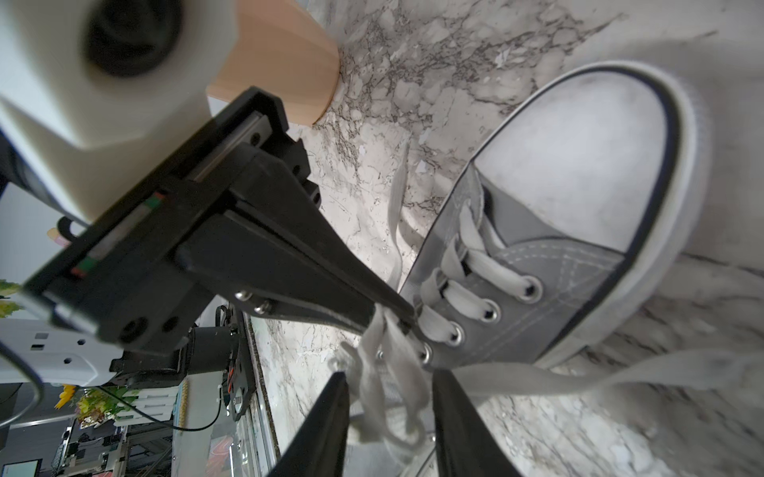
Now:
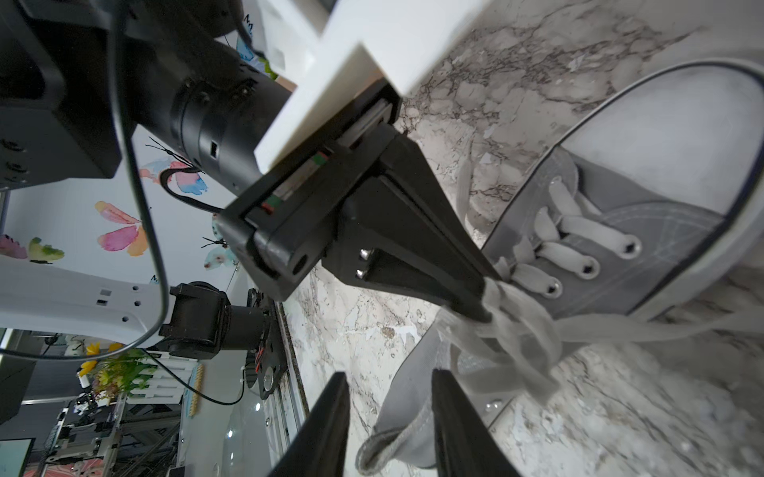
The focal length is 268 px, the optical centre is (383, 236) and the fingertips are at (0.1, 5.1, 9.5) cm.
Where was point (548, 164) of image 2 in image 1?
[463, 183]
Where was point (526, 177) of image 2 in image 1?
[448, 194]
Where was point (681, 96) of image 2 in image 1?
[579, 110]
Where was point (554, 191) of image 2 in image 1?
[462, 218]
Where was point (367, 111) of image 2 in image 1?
[234, 129]
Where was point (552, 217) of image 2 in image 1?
[458, 249]
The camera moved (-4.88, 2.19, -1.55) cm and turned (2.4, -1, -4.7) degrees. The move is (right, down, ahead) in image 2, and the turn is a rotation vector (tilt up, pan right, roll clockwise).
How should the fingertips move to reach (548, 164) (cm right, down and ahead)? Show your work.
In image 1: (463, 183)
Lens distortion: small
With the camera's turn undone = (463, 183) rotated by (-2.4, 1, 4.7) degrees = (471, 201)
Disparity in x = 471 − 548 = -77 px
Pixels from centre = 471 − 383 = 88 px
Depth = (focal length × move right − pixels from centre × move ahead) / disparity = (268 × (-4.88) − 88 × (-1.55)) / (-77) = (-1307.84 − (-136.4)) / (-77) = -1171.44 / (-77) = 15.2 cm
Right of the camera ≈ 9.3 cm
Down from the camera ≈ -3.8 cm
Offset = (right, down, depth) − fingertips = (9.3, -3.8, 15.2) − (0.1, 5.1, 9.5) = (9.2, -8.9, 5.7) cm
If I closed now, would that point be between the fingertips? no
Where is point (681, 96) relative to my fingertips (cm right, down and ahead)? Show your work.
In image 1: (579, 110)
Lens distortion: small
With the camera's turn undone = (579, 110) rotated by (-2.4, 1, 4.7) degrees = (592, 138)
Disparity in x = 592 − 681 = -89 px
Pixels from centre = 592 − 383 = 209 px
Depth = (focal length × move right − pixels from centre × move ahead) / disparity = (268 × (-4.88) − 209 × (-1.55)) / (-89) = (-1307.84 − (-323.95)) / (-89) = -983.89 / (-89) = 11.1 cm
Right of the camera ≈ 12.4 cm
Down from the camera ≈ -5.5 cm
Offset = (right, down, depth) − fingertips = (12.4, -5.5, 11.1) − (0.1, 5.1, 9.5) = (12.3, -10.6, 1.6) cm
If I closed now, would that point be between the fingertips? no
